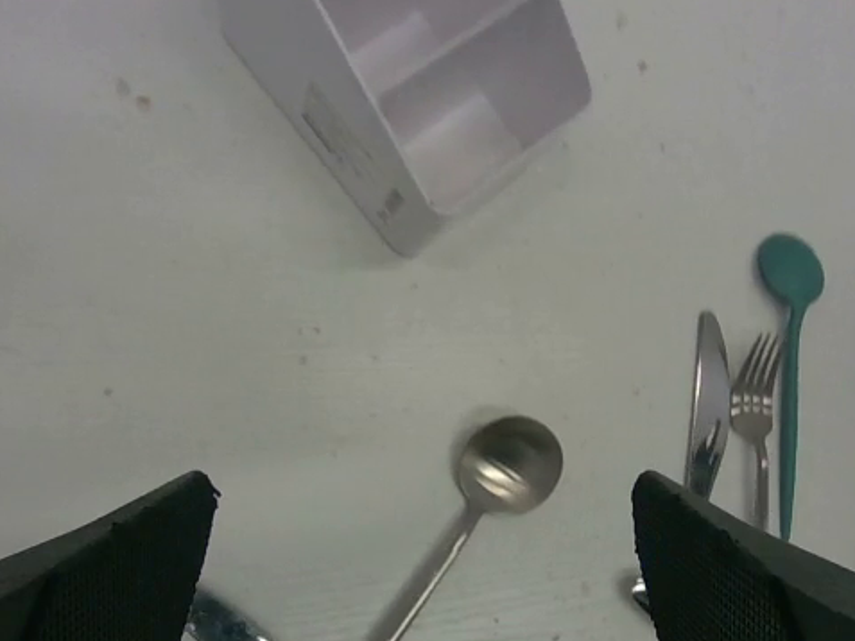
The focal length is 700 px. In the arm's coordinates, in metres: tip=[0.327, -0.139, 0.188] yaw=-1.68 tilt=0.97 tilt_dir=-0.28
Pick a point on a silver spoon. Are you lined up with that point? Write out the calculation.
Silver spoon: at (509, 466)
Where the gripper would land if lowered vertically: (333, 494)
Gap right in the picture ≈ 0.083 m
Gap up in the picture ≈ 0.013 m
Picture right, in the arm's axes = (cos(yaw), sin(yaw)) = (cos(-1.68), sin(-1.68)) = (-0.109, -0.994)
Picture up, in the arm's axes = (-sin(yaw), cos(yaw)) = (0.994, -0.109)
Move = gap right · picture right + gap up · picture up = 0.083 · (-0.109, -0.994) + 0.013 · (0.994, -0.109) = (0.004, -0.084) m
Target = tip + move = (0.327, -0.139) + (0.004, -0.084) = (0.331, -0.223) m
Distance to move = √(0.004² + (-0.084)²) = 0.084 m
Lined up (within 0.02 m)? 0.084 ≥ 0.02, so no
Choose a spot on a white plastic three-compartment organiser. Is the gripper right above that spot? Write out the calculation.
White plastic three-compartment organiser: at (423, 77)
Where the gripper would land if lowered vertically: (333, 494)
Gap right in the picture ≈ 0.024 m
Gap up in the picture ≈ 0.164 m
Picture right, in the arm's axes = (cos(yaw), sin(yaw)) = (cos(-1.68), sin(-1.68)) = (-0.109, -0.994)
Picture up, in the arm's axes = (-sin(yaw), cos(yaw)) = (0.994, -0.109)
Move = gap right · picture right + gap up · picture up = 0.024 · (-0.109, -0.994) + 0.164 · (0.994, -0.109) = (0.160, -0.042) m
Target = tip + move = (0.327, -0.139) + (0.160, -0.042) = (0.487, -0.181) m
Distance to move = √(0.160² + (-0.042)²) = 0.165 m
Lined up (within 0.02 m)? 0.165 ≥ 0.02, so no
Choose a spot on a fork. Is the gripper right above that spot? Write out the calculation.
Fork: at (753, 391)
Where the gripper would land if lowered vertically: (333, 494)
Gap right in the picture ≈ 0.233 m
Gap up in the picture ≈ 0.056 m
Picture right, in the arm's axes = (cos(yaw), sin(yaw)) = (cos(-1.68), sin(-1.68)) = (-0.109, -0.994)
Picture up, in the arm's axes = (-sin(yaw), cos(yaw)) = (0.994, -0.109)
Move = gap right · picture right + gap up · picture up = 0.233 · (-0.109, -0.994) + 0.056 · (0.994, -0.109) = (0.030, -0.238) m
Target = tip + move = (0.327, -0.139) + (0.030, -0.238) = (0.357, -0.377) m
Distance to move = √(0.030² + (-0.238)²) = 0.240 m
Lined up (within 0.02 m)? 0.240 ≥ 0.02, so no
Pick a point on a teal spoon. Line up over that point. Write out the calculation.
Teal spoon: at (789, 265)
Where the gripper would land if lowered vertically: (333, 494)
Gap right in the picture ≈ 0.257 m
Gap up in the picture ≈ 0.129 m
Picture right, in the arm's axes = (cos(yaw), sin(yaw)) = (cos(-1.68), sin(-1.68)) = (-0.109, -0.994)
Picture up, in the arm's axes = (-sin(yaw), cos(yaw)) = (0.994, -0.109)
Move = gap right · picture right + gap up · picture up = 0.257 · (-0.109, -0.994) + 0.129 · (0.994, -0.109) = (0.100, -0.270) m
Target = tip + move = (0.327, -0.139) + (0.100, -0.270) = (0.427, -0.409) m
Distance to move = √(0.100² + (-0.270)²) = 0.288 m
Lined up before moving (within 0.02 m)? 0.288 ≥ 0.02, so no
